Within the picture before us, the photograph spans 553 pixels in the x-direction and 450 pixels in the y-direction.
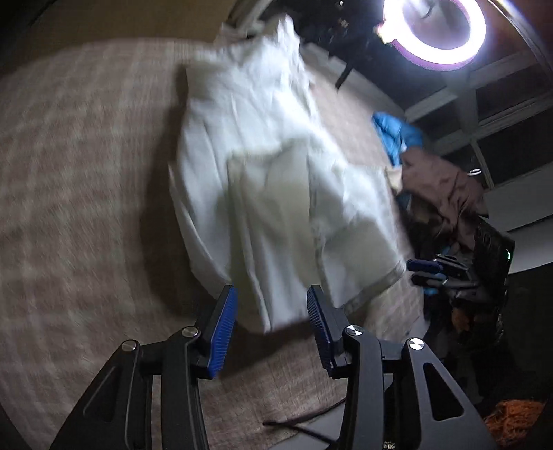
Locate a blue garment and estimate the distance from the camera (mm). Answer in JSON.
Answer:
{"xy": [397, 135], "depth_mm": 464}

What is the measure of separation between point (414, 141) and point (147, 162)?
2.261 ft

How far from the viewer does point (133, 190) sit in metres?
0.149

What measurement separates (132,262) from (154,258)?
0.76 inches

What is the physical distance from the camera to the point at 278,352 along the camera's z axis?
0.597 ft

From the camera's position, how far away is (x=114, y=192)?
0.139m

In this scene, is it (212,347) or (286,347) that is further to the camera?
(286,347)

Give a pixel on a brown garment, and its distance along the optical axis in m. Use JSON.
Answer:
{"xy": [439, 187], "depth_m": 0.345}

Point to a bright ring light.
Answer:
(431,31)

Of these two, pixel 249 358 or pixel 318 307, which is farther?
pixel 249 358

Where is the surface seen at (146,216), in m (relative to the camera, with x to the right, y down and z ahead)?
(-0.104, -0.013, 0.150)

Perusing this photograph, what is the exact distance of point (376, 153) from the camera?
0.388 meters

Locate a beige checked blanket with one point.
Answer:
(76, 180)

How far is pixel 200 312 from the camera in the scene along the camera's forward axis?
0.155 meters

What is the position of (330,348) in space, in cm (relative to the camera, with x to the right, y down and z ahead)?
(2.1, 4.3, 6.9)

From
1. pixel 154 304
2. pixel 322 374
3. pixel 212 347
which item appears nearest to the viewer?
pixel 212 347

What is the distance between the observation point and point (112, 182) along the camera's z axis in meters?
0.139

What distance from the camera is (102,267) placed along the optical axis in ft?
0.400

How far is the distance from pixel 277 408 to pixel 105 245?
0.221 metres

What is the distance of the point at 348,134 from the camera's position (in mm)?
338

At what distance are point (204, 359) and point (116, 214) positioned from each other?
0.140 m

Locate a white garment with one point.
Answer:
(262, 172)
